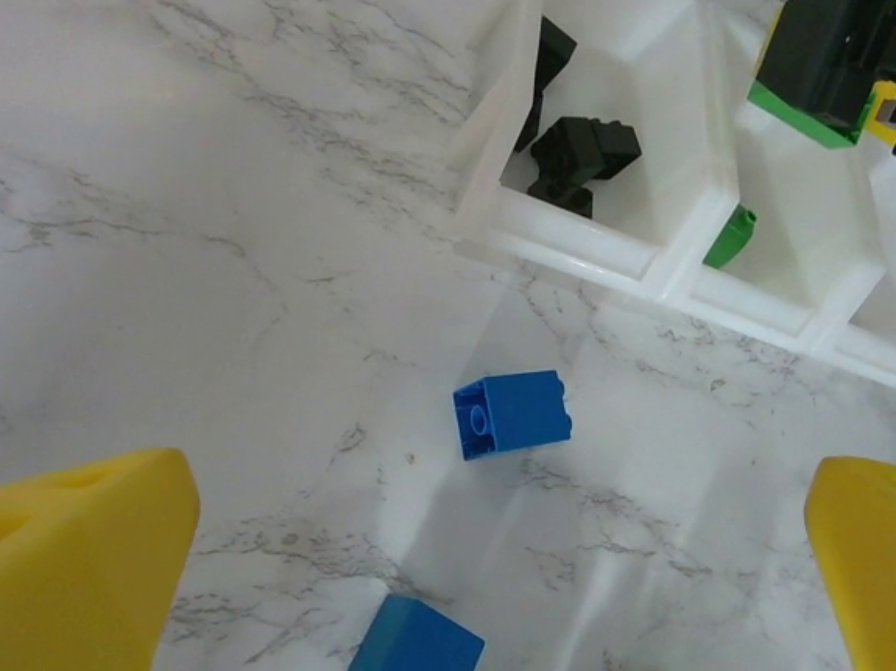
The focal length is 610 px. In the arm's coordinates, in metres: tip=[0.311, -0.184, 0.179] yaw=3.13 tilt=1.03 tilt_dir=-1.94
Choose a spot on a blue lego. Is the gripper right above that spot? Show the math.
Blue lego: at (513, 413)
Where the gripper would land: (279, 526)
Offset right in the image ≈ 0.082 m
Offset up in the image ≈ 0.047 m
Image right, in the arm's axes = (cos(yaw), sin(yaw)) = (cos(3.13), sin(3.13)) = (-1.000, 0.012)
Image up, in the arm's axes = (-sin(yaw), cos(yaw)) = (-0.012, -1.000)
Move = offset right × image right + offset up × image up = 0.082 × (-1.000, 0.012) + 0.047 × (-0.012, -1.000) = (-0.083, -0.046) m
Goal = tip + move = (0.311, -0.184) + (-0.083, -0.046) = (0.228, -0.230) m
Length of the move = √((-0.083)² + (-0.046)²) = 0.095 m
Lined up (within 0.02 m)? 0.095 ≥ 0.02, so no
